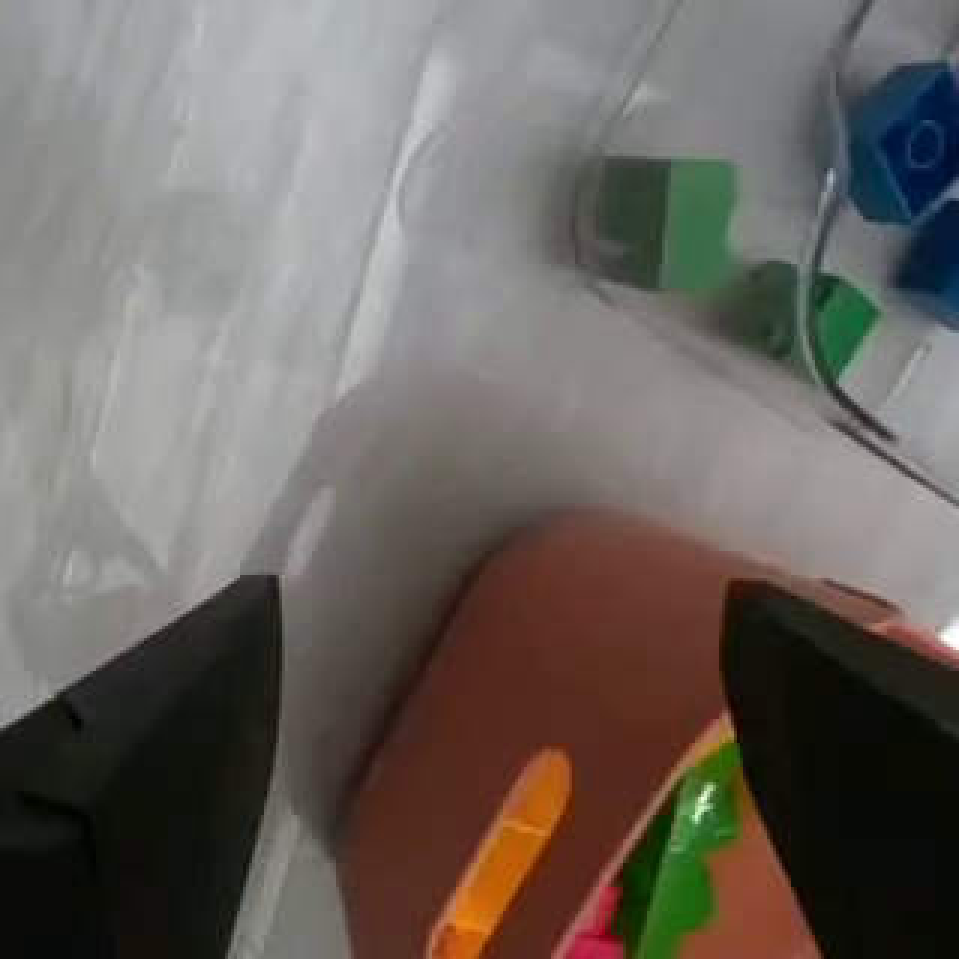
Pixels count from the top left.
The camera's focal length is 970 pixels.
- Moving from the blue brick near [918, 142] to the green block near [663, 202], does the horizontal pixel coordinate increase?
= no
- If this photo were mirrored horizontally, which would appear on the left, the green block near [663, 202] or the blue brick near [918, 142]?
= the blue brick
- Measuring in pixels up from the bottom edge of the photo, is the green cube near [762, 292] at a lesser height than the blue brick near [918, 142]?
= yes
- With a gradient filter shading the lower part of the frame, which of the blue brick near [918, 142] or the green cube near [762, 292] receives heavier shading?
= the green cube
